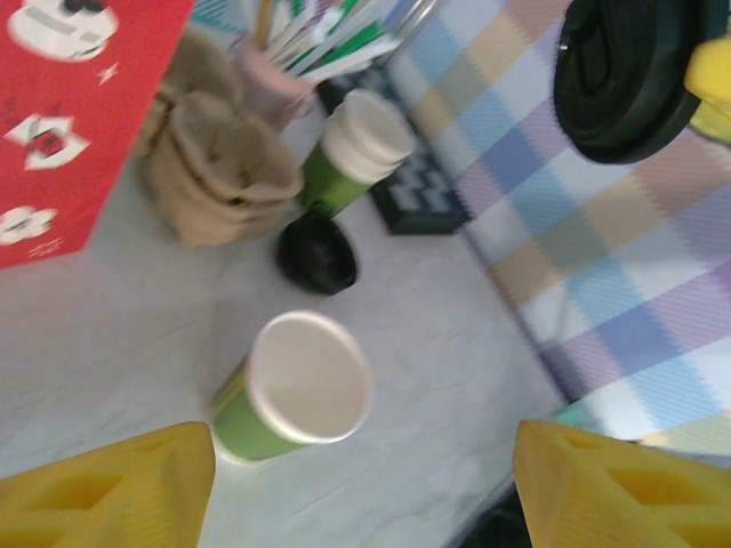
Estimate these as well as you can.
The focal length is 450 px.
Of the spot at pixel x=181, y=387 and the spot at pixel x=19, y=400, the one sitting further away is the spot at pixel x=181, y=387.
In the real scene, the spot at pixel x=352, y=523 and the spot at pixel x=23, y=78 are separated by 369 millimetres, point to point.
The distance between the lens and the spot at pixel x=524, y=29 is 737 millimetres.
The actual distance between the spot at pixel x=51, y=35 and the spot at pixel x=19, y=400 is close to 214 millimetres.
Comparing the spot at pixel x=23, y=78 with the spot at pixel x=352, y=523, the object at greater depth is the spot at pixel x=352, y=523.
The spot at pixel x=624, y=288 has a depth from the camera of 682 millimetres.
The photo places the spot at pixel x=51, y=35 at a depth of 190 millimetres.
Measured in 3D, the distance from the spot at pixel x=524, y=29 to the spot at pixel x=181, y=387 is 755 millimetres.
